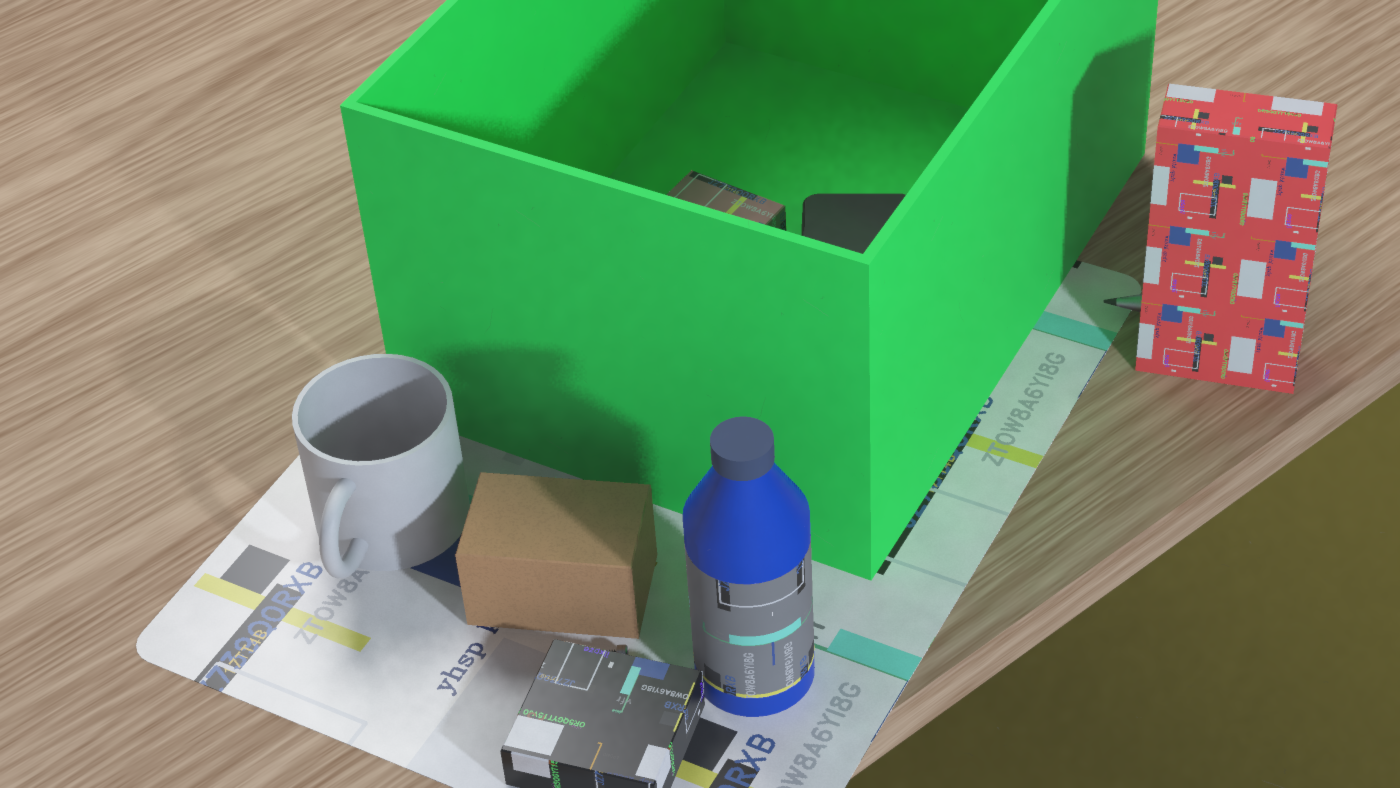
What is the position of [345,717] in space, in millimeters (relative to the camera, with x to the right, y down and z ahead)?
(-181, 165, 1291)

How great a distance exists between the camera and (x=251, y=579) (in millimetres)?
1364

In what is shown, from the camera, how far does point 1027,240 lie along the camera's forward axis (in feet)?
4.638

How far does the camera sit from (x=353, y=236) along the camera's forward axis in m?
1.572

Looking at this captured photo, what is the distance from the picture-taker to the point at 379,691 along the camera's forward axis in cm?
130.3

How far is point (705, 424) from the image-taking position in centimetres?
132.4

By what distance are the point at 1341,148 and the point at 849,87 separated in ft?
1.031

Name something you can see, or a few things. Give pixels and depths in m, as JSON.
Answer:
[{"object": "mug", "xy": [391, 492], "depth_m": 1.324}]

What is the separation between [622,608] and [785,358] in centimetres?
15.8

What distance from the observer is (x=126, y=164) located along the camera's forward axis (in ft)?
5.369

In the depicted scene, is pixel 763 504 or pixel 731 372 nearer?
pixel 763 504

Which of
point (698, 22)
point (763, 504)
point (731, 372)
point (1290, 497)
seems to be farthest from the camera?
point (1290, 497)

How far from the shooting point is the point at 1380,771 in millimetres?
2257

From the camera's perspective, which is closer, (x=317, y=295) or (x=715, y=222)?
(x=715, y=222)

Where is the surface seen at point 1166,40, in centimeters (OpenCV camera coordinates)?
(30.8, -23.4, 167.6)

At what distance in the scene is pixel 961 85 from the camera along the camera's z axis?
161.9cm

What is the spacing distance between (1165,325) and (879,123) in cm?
28.4

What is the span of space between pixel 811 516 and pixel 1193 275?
10.03 inches
